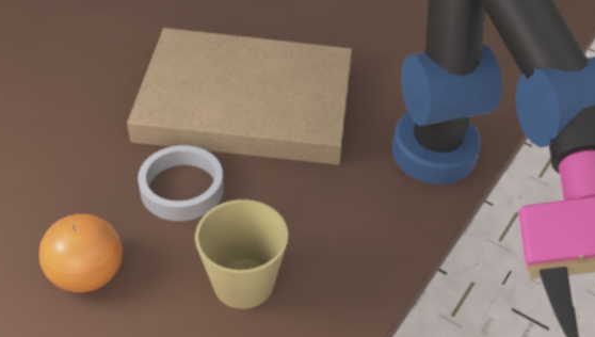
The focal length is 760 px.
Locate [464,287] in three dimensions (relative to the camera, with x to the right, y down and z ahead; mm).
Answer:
(419, 299, 1880)

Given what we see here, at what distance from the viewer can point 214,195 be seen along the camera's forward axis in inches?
33.40

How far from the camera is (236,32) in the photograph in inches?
42.36

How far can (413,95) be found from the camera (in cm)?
84.3

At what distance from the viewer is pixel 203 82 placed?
95.2cm

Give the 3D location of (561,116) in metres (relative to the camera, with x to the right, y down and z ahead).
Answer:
(0.247, -0.049, 0.696)

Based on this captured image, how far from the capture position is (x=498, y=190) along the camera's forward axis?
210.5 cm

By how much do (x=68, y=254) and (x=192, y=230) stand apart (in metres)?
0.146

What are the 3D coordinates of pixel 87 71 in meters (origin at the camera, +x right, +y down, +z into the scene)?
(-0.270, -0.125, 1.008)

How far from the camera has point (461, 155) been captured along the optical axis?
2.887 ft

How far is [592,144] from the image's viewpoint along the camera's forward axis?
681mm

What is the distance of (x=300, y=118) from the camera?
915 millimetres

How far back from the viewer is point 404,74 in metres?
0.856

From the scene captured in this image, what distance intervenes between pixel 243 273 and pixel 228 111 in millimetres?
273
